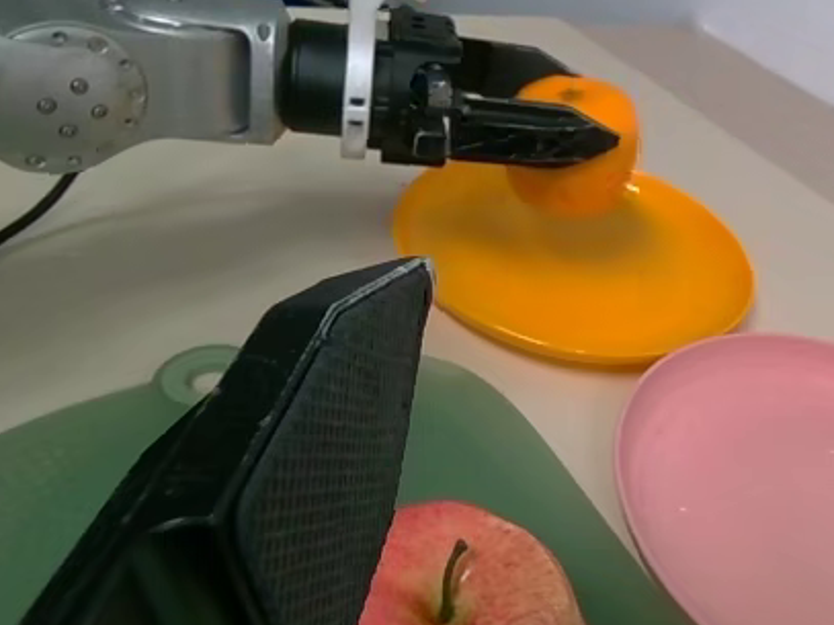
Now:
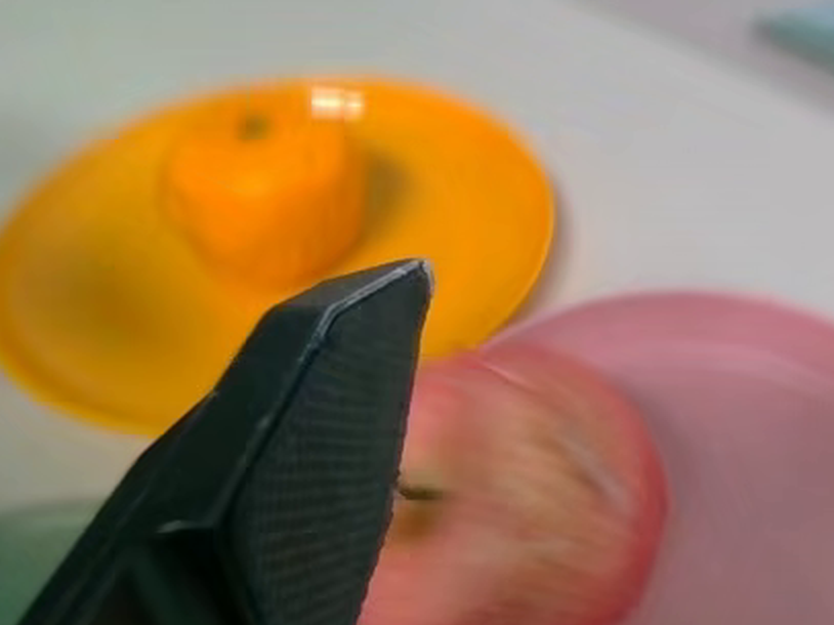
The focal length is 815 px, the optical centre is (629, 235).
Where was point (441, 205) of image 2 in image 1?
[669, 258]
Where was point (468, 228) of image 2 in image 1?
[687, 276]
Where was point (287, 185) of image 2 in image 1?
[596, 207]
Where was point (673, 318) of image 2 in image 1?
[824, 365]
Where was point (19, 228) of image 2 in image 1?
[404, 192]
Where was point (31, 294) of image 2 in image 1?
[410, 232]
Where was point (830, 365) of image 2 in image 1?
out of view
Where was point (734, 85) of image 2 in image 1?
out of view
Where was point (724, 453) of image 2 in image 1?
out of view
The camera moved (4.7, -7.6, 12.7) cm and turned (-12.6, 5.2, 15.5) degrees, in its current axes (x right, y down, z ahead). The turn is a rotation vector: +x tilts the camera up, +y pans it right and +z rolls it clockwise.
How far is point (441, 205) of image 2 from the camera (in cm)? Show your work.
Match in image 1: (669, 258)
Lens distortion: small
Corrected for the turn = (669, 258) rotated by (12.6, -5.2, -15.5) degrees = (576, 77)
Shift in x = 576 - 441 = 135 px
Pixels from centre = 576 - 629 = -53 px
Depth = (focal length * move right - pixels from centre * move ahead) / shift = (815 * 4.7 - (-53) * 12.7) / 135 = (3830.5 - (-673.1)) / 135 = 4503.6 / 135 = 33.4 cm
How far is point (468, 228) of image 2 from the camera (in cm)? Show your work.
Match in image 1: (687, 276)
Lens distortion: small
Corrected for the turn = (687, 276) rotated by (12.6, -5.2, -15.5) degrees = (598, 90)
Shift in y = 90 - 228 = -138 px
Pixels from centre = 90 - 235 = -145 px
Depth = (focal length * move down - pixels from centre * move ahead) / shift = (815 * (-7.6) - (-145) * 12.7) / (-138) = (-6194 - (-1841.5)) / (-138) = -4352.5 / (-138) = 31.5 cm
